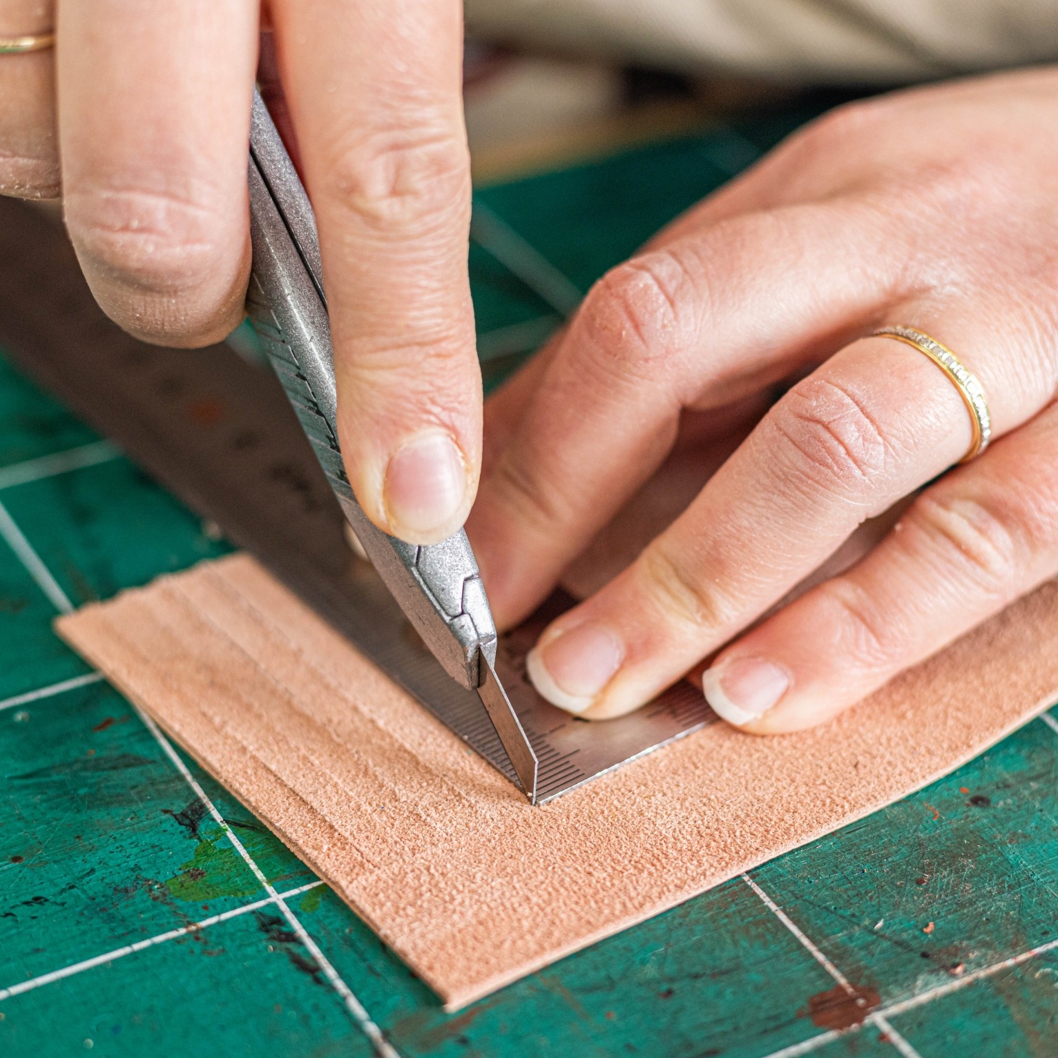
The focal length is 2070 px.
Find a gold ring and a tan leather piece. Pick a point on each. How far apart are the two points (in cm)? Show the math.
Gold ring: pixel (956, 378), depth ≈ 25.1 cm
Tan leather piece: pixel (585, 841), depth ≈ 23.3 cm
Gap across the image ≈ 7.1 cm
Depth gap = 25.1 - 23.3 = 1.8 cm
Total distance = √(gap across the image² + depth gap²) = √(7.1² + 1.8²) = 7.3 cm
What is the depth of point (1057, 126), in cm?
28.8
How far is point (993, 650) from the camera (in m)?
0.262
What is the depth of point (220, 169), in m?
0.204
